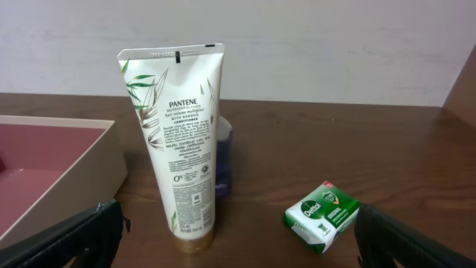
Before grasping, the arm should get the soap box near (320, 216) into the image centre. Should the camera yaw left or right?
right
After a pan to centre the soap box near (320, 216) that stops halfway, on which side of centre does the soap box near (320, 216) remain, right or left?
right
